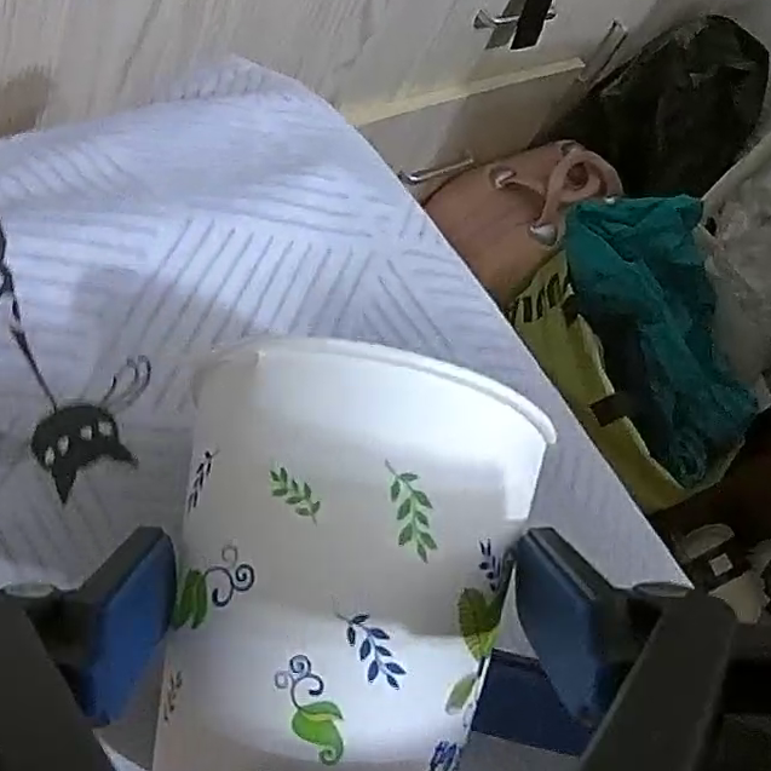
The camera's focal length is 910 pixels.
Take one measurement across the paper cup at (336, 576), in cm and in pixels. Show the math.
Real span ≈ 5.2 cm
Opposite edges: (179, 558), (504, 596)
Span in pixels = sqrt((504 - 179)^2 + (596 - 558)^2) = 327 px
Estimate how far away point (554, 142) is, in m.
1.078
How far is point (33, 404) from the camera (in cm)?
19.3
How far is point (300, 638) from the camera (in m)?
0.129
